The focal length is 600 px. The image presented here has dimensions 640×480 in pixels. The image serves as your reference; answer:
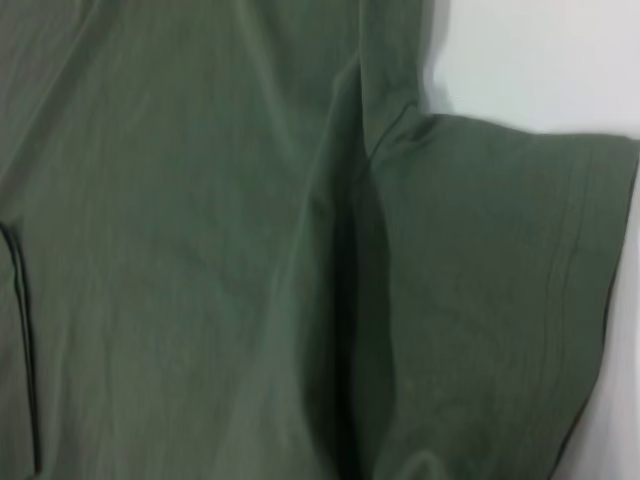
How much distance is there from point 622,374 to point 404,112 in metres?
0.13

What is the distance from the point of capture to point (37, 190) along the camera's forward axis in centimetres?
43.1

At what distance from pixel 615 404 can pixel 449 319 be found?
6.0 centimetres

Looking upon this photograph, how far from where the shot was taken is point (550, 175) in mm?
211

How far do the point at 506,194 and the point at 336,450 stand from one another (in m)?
0.12

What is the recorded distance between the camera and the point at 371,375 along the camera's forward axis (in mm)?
235

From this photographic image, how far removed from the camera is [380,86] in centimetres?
26.0

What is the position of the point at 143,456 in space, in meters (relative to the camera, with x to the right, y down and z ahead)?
(-0.090, 0.106, 0.301)

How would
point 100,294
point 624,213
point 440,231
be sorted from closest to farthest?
point 624,213, point 440,231, point 100,294

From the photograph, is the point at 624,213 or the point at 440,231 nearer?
the point at 624,213

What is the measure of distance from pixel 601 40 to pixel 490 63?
0.04m

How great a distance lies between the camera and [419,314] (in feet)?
0.75

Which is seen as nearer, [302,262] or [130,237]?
[302,262]

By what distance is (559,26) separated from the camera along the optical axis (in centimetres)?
22.5

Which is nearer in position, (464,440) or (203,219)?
(464,440)

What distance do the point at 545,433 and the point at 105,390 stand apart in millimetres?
234

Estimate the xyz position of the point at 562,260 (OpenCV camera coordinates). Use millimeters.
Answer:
(79, 6, 203)

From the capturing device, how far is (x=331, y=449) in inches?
9.37

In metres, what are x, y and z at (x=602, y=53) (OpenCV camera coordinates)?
(0.096, -0.065, 0.213)

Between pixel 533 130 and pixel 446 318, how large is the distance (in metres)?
0.08

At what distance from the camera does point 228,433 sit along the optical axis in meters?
0.27

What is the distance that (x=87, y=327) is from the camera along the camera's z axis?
35.6 cm

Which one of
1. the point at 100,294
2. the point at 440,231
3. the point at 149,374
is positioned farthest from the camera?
the point at 100,294
